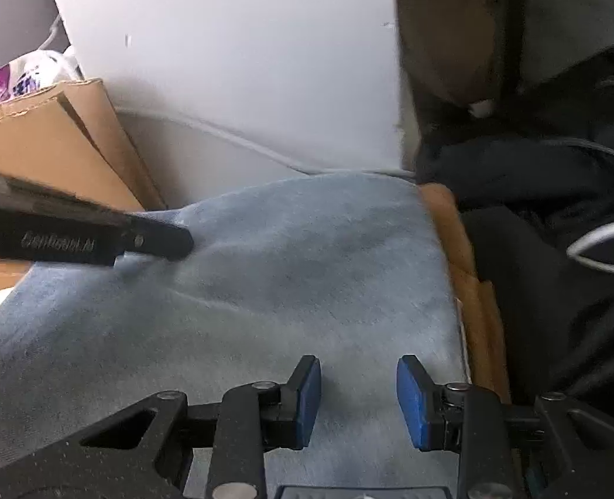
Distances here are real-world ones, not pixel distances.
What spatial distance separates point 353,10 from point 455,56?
285 mm

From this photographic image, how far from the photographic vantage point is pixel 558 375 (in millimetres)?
187

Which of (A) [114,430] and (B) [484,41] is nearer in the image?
(A) [114,430]

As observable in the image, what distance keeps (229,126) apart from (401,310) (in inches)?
8.67

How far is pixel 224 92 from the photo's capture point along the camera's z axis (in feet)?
1.003

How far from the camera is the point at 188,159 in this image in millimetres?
348

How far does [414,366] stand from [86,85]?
11.39 inches

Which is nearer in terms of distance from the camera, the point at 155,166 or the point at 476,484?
the point at 476,484

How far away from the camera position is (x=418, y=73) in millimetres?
522

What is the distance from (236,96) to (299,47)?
0.060 meters

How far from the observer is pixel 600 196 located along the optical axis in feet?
0.874

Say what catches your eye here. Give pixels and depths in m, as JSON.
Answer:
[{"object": "cardboard box", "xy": [44, 149], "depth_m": 0.304}, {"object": "light blue garment", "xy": [254, 290], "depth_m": 0.186}]

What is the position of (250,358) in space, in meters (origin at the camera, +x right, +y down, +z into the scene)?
(-0.021, 0.039, 0.153)

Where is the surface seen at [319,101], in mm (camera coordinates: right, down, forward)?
(7, -107, 306)

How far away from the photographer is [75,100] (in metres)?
0.270

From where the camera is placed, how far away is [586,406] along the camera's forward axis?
0.244ft

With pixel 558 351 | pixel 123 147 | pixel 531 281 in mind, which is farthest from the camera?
pixel 123 147

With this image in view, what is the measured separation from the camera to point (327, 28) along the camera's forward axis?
0.266m
